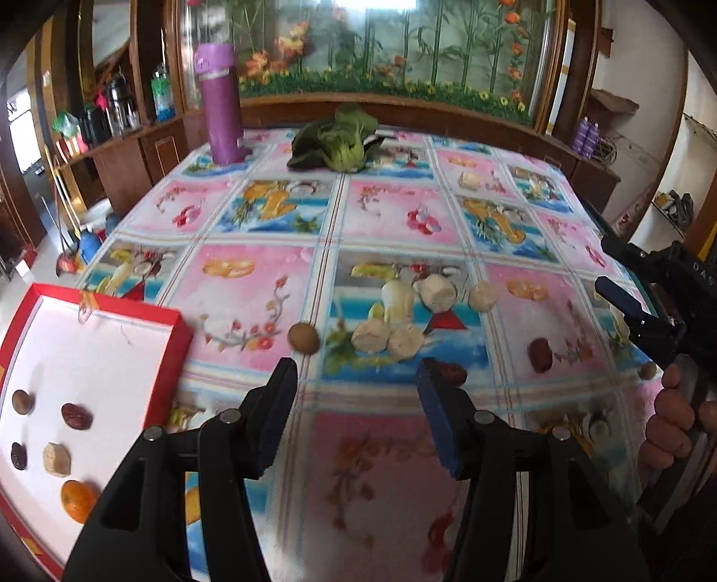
I need the 3D location of the leafy green vegetable in the camera's coordinate frame (x right, y down, z forward). What is it in m?
-0.025, -0.202, 0.328
Where is the purple flask located with respect to the camera? Answer as x, y, z in m, with axes x right, y down, z forward.
-0.213, -0.301, 0.317
